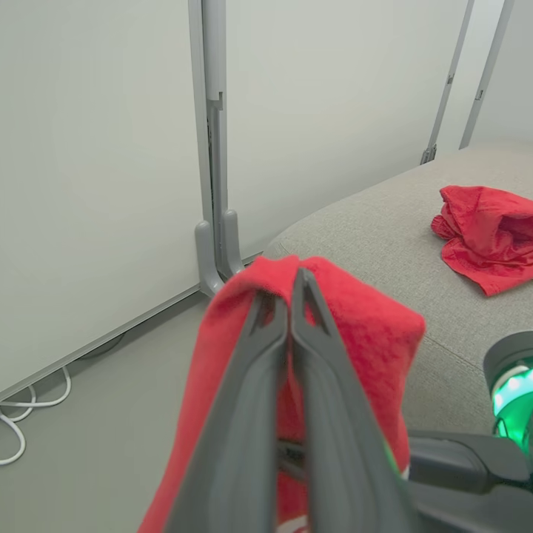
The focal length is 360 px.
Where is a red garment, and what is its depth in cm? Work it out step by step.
Location: (497, 226)
Edges: (493, 294), (508, 191)
Size in the image = sqrt((508 - 493)^2 + (294 - 191)^2) = 104 px
Physical size: about 13.6 cm
Depth = focal length * physical size / size in the image = 360 * 13.6 / 104 = 47.1 cm
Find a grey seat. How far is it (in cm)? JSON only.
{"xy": [369, 232], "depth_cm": 57.1}
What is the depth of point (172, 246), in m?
0.771
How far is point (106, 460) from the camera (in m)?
0.603
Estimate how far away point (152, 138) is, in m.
0.633
